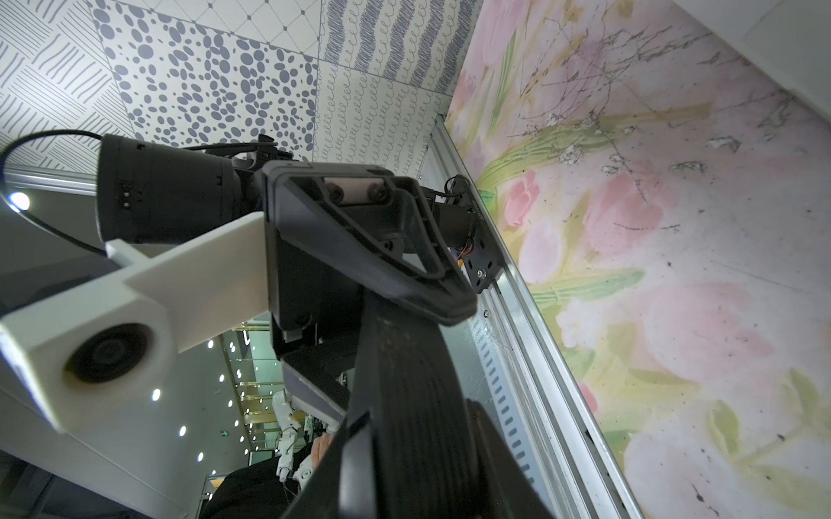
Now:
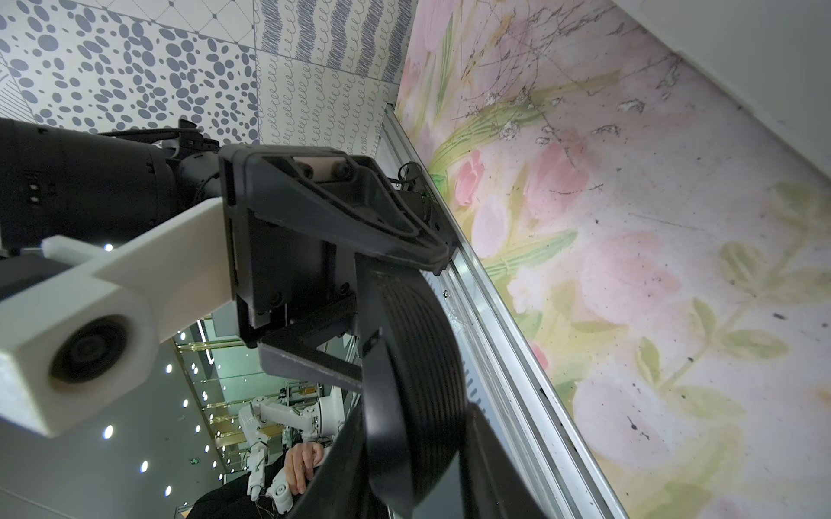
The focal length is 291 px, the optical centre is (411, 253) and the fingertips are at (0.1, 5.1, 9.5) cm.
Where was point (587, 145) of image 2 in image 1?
[663, 180]
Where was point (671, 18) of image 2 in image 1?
[783, 52]
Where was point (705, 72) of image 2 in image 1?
[824, 115]
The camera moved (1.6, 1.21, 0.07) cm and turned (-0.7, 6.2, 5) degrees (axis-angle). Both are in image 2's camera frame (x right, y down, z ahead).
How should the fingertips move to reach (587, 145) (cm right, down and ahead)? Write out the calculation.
Same point in image 1: (663, 180)
Lens distortion: small
Corrected for the turn = (663, 180) rotated by (0.7, -6.2, -5) degrees = (607, 163)
Shift in x = 607 - 587 = 20 px
Pixels from centre = 607 - 411 = 196 px
Depth = (focal length * move right - pixels from centre * move ahead) / shift = (291 * 1.6 - 196 * 0.07) / 20 = (465.6 - 13.72) / 20 = 451.88 / 20 = 22.6 cm
Right of the camera: about 13.7 cm
Down from the camera: about -7.8 cm
From the fingertips = (right, down, depth) - fingertips = (13.7, -7.8, 22.6) - (0.1, 5.1, 9.5) = (13.6, -12.9, 13.1) cm
Between the fingers? no
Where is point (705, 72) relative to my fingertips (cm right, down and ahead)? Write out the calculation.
Same point in image 1: (824, 115)
Lens distortion: small
Corrected for the turn = (824, 115) rotated by (0.7, -6.2, -5) degrees = (732, 99)
Shift in x = 732 - 705 = 27 px
Pixels from centre = 732 - 411 = 321 px
Depth = (focal length * move right - pixels from centre * move ahead) / shift = (291 * 1.6 - 321 * 0.07) / 27 = (465.6 - 22.47) / 27 = 443.13 / 27 = 16.4 cm
Right of the camera: about 16.6 cm
Down from the camera: about -9.5 cm
From the fingertips = (right, down, depth) - fingertips = (16.6, -9.5, 16.4) - (0.1, 5.1, 9.5) = (16.5, -14.6, 6.9) cm
Between the fingers? no
